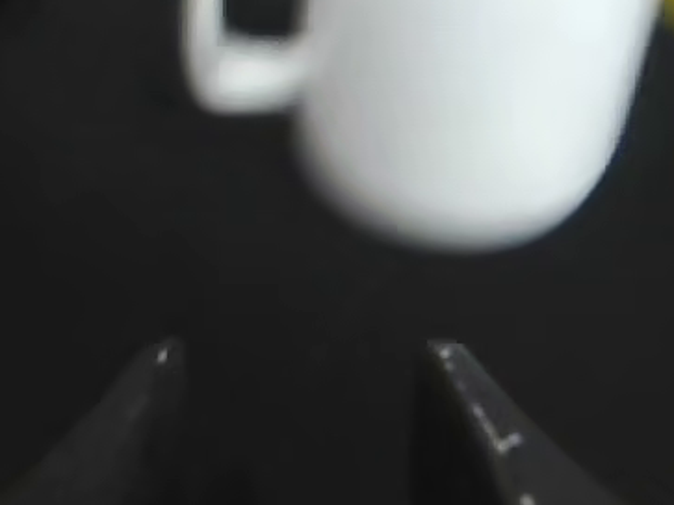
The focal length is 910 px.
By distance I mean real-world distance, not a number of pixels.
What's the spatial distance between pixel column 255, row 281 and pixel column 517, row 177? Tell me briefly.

About 6.7 centimetres apart.

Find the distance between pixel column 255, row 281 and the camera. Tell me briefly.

About 22.3 centimetres.

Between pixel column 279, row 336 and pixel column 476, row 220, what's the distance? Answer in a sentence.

It's about 5.4 centimetres.

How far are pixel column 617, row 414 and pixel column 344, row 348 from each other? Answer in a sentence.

It's about 5.9 centimetres.

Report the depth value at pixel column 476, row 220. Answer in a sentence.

The camera is 22.0 centimetres from pixel column 476, row 220.

